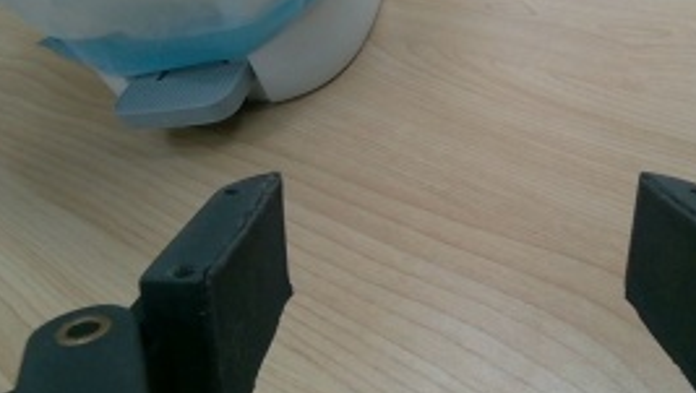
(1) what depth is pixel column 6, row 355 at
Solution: As far as I can tell, pixel column 6, row 355 is 24.3 cm from the camera.
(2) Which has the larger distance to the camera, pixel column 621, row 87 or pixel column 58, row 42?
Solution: Of pixel column 621, row 87 and pixel column 58, row 42, the more remote from the camera is pixel column 58, row 42.
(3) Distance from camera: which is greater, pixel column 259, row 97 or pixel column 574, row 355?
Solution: From the camera's viewpoint, the farther of pixel column 259, row 97 and pixel column 574, row 355 is pixel column 259, row 97.
